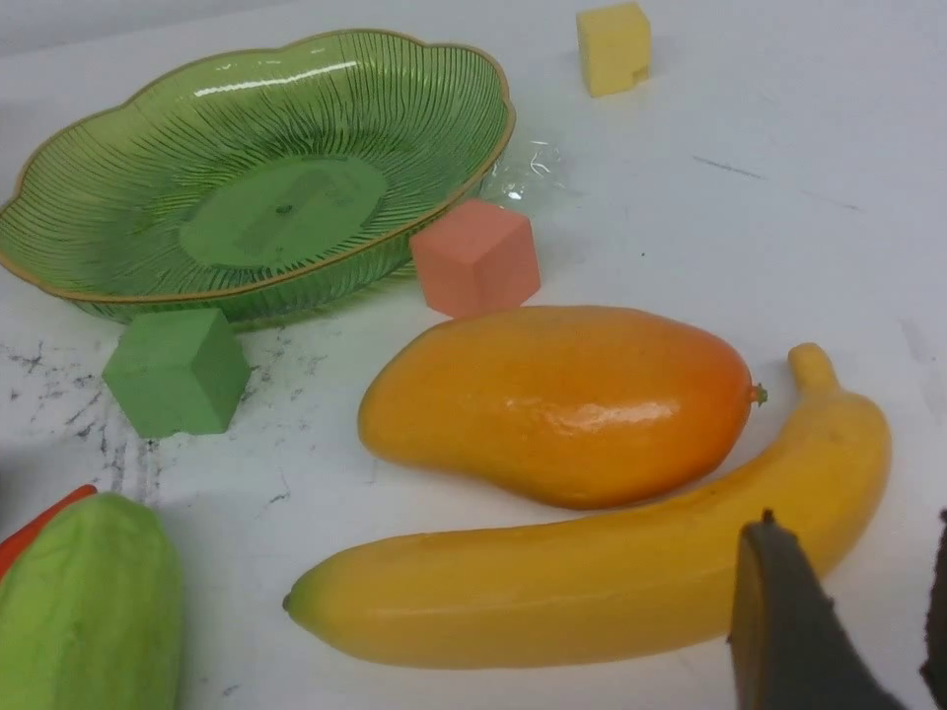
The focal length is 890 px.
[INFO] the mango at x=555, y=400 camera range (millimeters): 257
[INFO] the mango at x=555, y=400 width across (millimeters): 65
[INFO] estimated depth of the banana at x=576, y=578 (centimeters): 23
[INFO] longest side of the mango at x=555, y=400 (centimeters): 11
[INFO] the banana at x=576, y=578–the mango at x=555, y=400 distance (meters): 0.05
